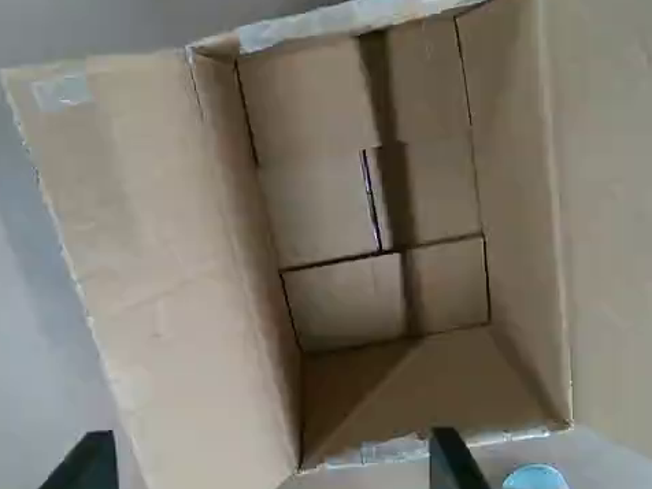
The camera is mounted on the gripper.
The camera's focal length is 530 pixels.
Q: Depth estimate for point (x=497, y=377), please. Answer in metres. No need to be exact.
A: 0.52 m
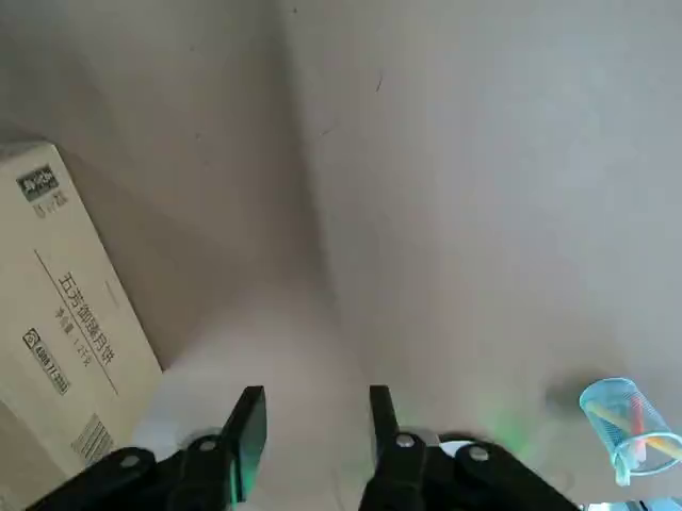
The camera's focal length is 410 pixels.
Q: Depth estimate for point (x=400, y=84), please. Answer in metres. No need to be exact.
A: 0.40 m
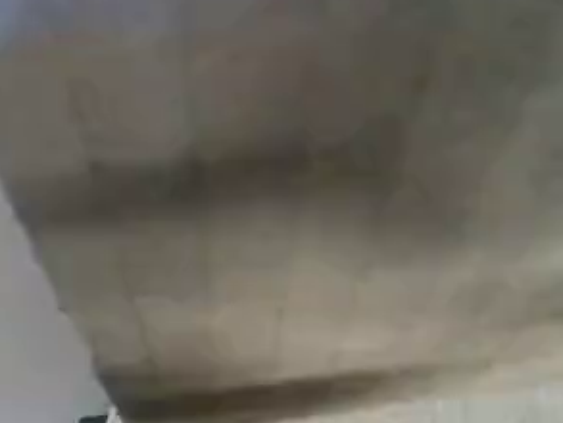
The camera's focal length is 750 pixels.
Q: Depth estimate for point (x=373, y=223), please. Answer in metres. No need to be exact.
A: 0.13 m
